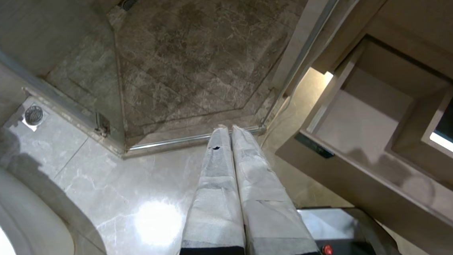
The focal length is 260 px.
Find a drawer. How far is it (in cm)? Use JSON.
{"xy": [381, 117], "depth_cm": 76.5}
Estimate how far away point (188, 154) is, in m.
1.01
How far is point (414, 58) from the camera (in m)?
0.66
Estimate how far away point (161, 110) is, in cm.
104.6
